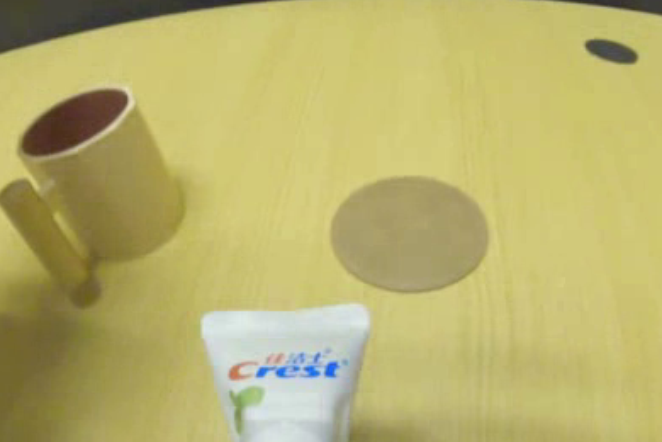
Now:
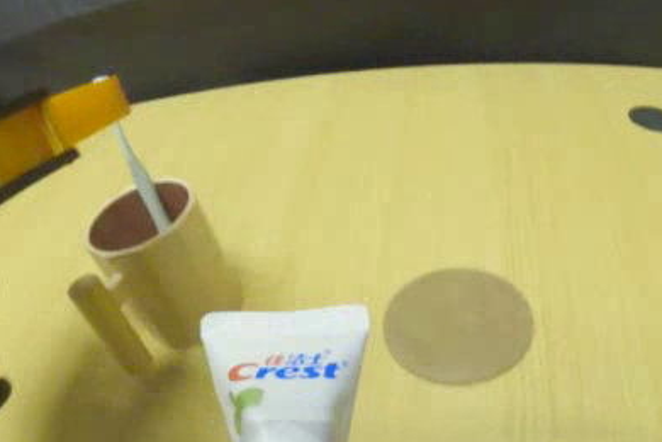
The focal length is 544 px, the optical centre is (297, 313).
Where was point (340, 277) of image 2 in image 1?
[286, 184]
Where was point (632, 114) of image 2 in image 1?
[589, 46]
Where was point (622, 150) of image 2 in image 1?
[578, 79]
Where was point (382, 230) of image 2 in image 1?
[329, 143]
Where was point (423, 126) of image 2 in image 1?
[373, 48]
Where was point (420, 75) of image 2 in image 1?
[371, 3]
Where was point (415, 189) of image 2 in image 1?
[363, 105]
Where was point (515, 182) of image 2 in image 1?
[467, 101]
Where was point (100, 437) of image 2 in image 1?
[35, 359]
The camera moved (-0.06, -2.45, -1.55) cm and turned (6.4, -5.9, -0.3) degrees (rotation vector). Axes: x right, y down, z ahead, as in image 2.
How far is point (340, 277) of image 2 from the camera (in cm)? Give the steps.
Same point in image 1: (286, 184)
Lens distortion: too large to triangulate
Depth ≈ 35.7 cm
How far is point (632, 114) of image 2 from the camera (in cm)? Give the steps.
Same point in image 1: (589, 46)
Lens distortion: too large to triangulate
Depth ≈ 42.2 cm
